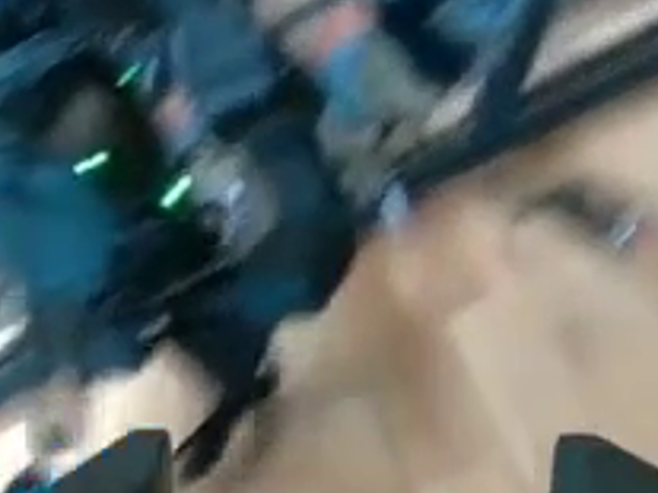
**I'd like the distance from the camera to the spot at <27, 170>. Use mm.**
398 millimetres or so.

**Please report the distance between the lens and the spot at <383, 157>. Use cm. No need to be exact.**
Depth: 80 centimetres.

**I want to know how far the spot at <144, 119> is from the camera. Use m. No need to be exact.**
The depth is 0.47 metres.

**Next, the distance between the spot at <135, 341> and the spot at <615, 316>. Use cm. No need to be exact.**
That's roughly 23 centimetres.

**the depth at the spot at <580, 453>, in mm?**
That's 102 millimetres.

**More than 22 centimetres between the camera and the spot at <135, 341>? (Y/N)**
Y

